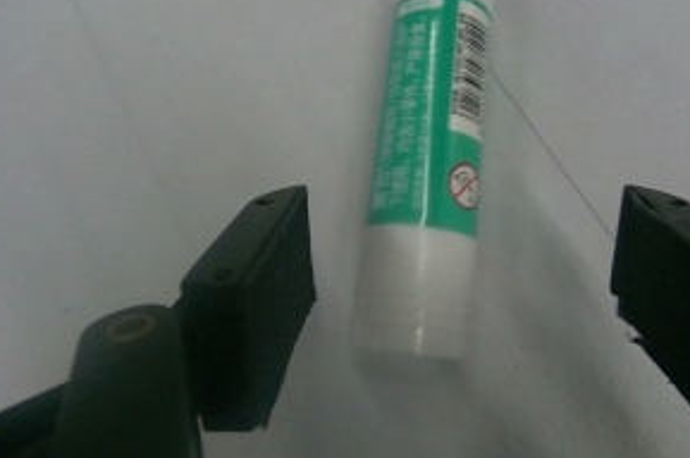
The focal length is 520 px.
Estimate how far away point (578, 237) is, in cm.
12.6
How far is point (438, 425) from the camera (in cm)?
11.8
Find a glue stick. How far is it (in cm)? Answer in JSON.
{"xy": [416, 273], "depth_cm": 10.1}
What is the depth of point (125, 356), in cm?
5.7
